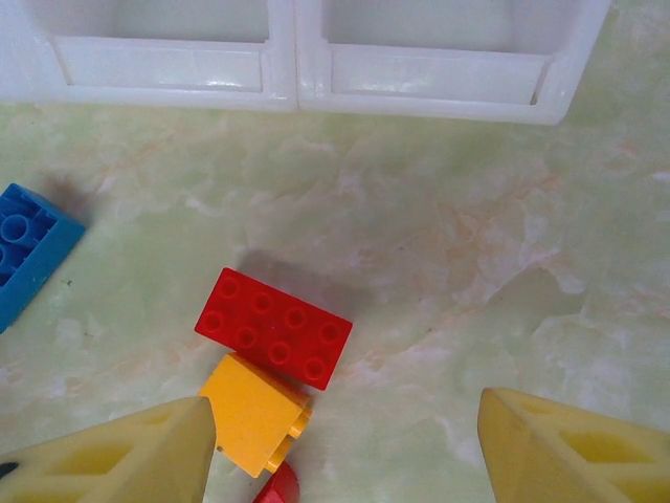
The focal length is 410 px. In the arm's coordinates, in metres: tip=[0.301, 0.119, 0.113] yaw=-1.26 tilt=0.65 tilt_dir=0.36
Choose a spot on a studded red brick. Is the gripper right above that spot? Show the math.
Studded red brick: at (274, 327)
Where the gripper would land: (354, 375)
Offset right in the picture ≈ -0.034 m
Offset up in the picture ≈ 0.022 m
Picture right, in the arm's axes = (cos(yaw), sin(yaw)) = (cos(-1.26), sin(-1.26)) = (0.306, -0.952)
Picture up, in the arm's axes = (-sin(yaw), cos(yaw)) = (0.952, 0.306)
Move = offset right · picture right + offset up · picture up = -0.034 · (0.306, -0.952) + 0.022 · (0.952, 0.306) = (0.011, 0.039) m
Target = tip + move = (0.301, 0.119) + (0.011, 0.039) = (0.312, 0.158) m
Length of the move = √(0.011² + 0.039²) = 0.041 m
Lined up (within 0.02 m)? 0.041 ≥ 0.02, so no
